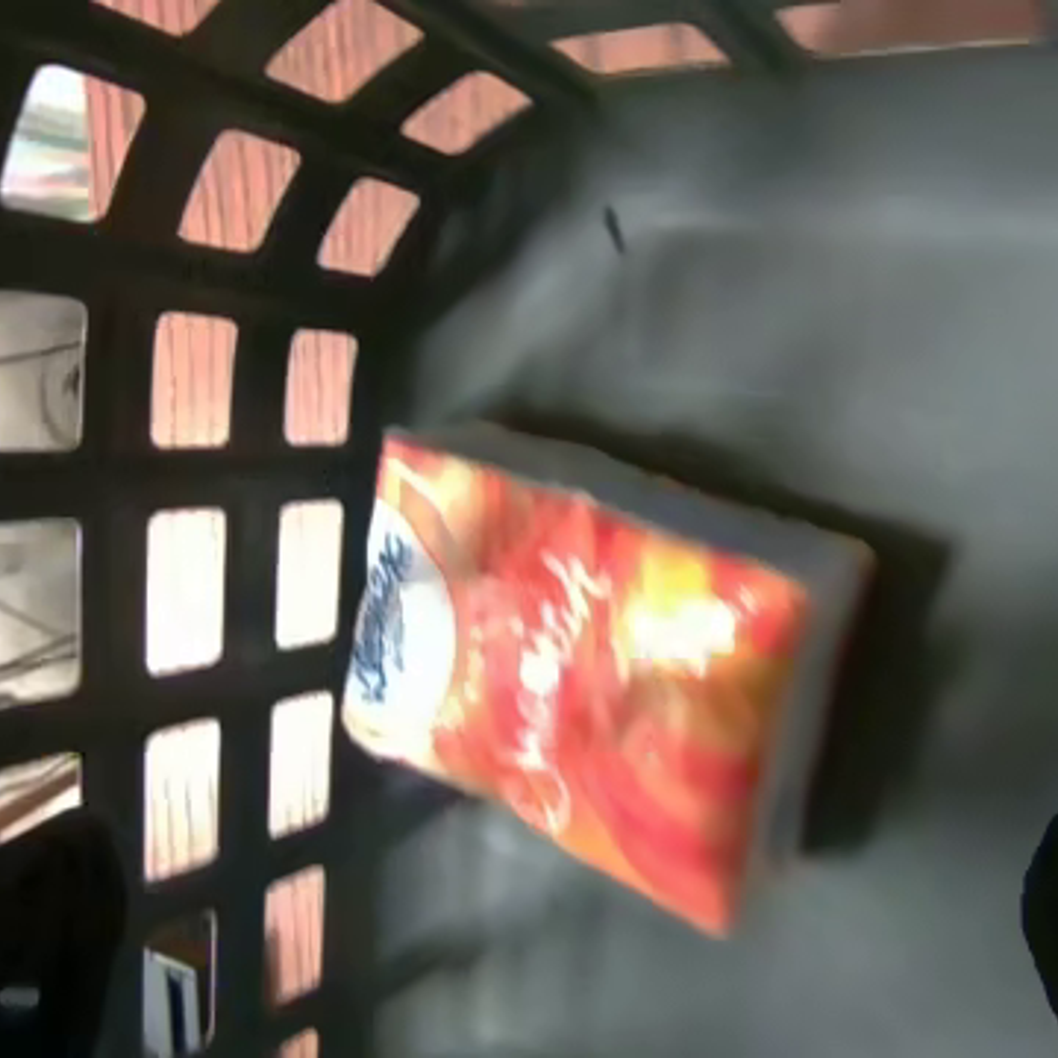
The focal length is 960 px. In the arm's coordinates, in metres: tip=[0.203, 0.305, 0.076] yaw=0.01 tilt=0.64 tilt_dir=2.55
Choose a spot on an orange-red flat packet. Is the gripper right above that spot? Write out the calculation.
Orange-red flat packet: pixel (603, 706)
Where the gripper would land: (689, 771)
Error right in the image ≈ -0.013 m
Error up in the image ≈ 0.006 m
Image right, in the arm's axes = (cos(yaw), sin(yaw)) = (cos(0.01), sin(0.01)) = (1.000, 0.010)
Image up, in the arm's axes = (-sin(yaw), cos(yaw)) = (-0.010, 1.000)
Move = error right × image right + error up × image up = -0.013 × (1.000, 0.010) + 0.006 × (-0.010, 1.000) = (-0.013, 0.006) m
New position = tip + move = (0.203, 0.305) + (-0.013, 0.006) = (0.190, 0.311) m
Length of the move = √((-0.013)² + 0.006²) = 0.014 m
Lined up (within 0.02 m)? 0.014 < 0.02, so yes
